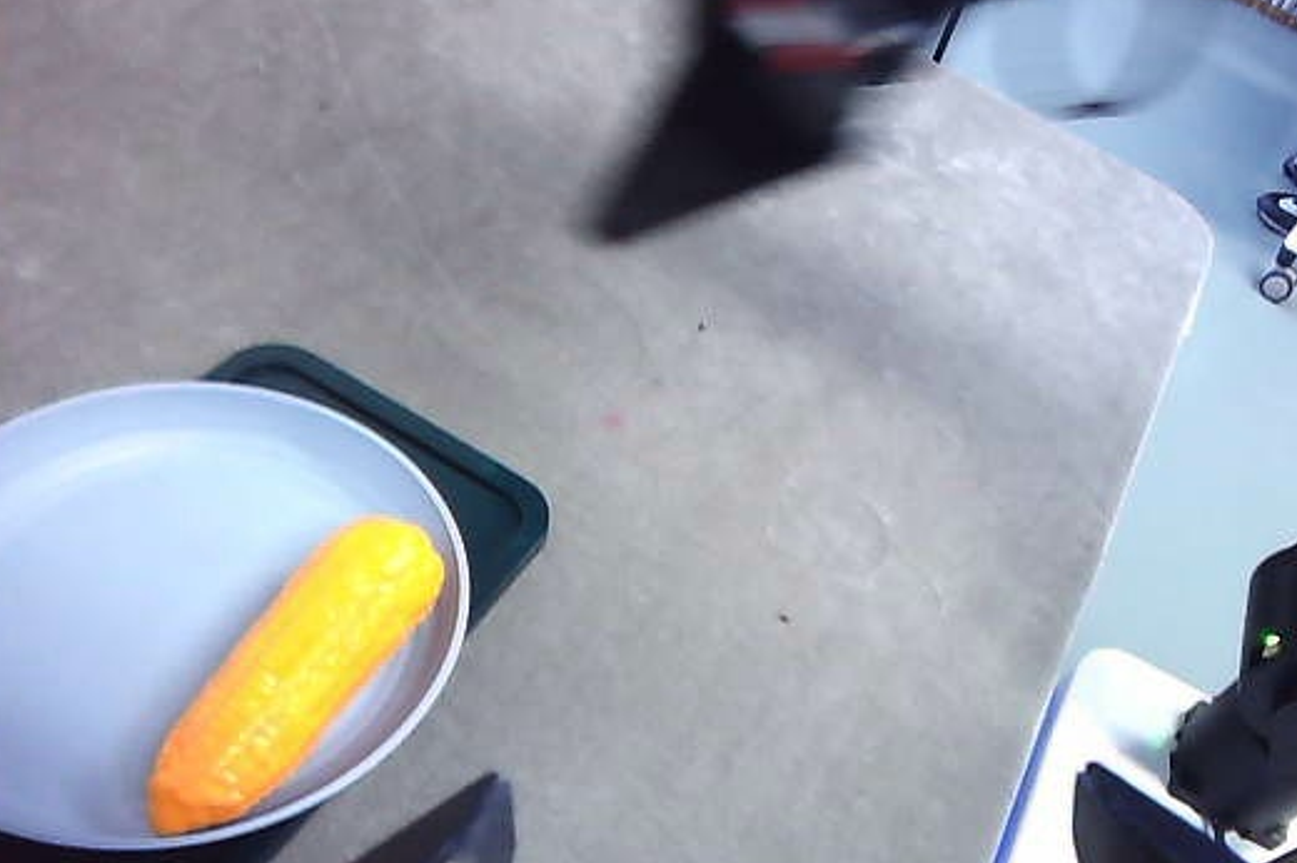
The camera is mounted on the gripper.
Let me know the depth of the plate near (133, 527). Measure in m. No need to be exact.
approximately 0.46 m

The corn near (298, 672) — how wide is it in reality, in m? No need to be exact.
approximately 0.04 m

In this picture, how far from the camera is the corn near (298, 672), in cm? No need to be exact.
approximately 40 cm

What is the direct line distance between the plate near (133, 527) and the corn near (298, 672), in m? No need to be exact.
approximately 0.12 m

